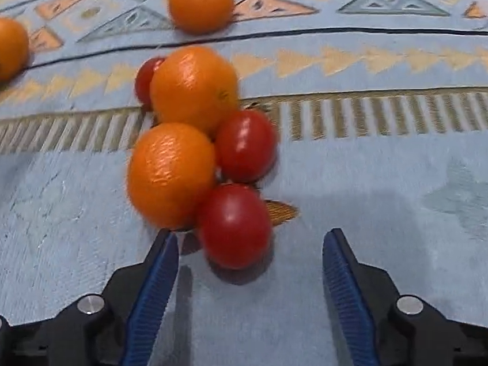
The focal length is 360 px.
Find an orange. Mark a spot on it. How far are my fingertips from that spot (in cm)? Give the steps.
Where the fingertips would meet: pixel (251, 247), depth ≈ 12.9 cm
Orange: pixel (173, 162), depth ≈ 12.5 cm
Ahead = object depth − fingertip depth = 12.5 − 12.9 = -0.4 cm
Right of the fingertips ≈ -2.8 cm
Down from the fingertips ≈ -3.2 cm
Straight-line distance = √(ahead² + right² + down²) = √((-0.4)² + (-2.8)² + (-3.2)²) = 4.3 cm
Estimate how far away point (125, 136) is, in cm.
18.4
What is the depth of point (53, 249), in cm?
14.5
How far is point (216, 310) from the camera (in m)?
0.124
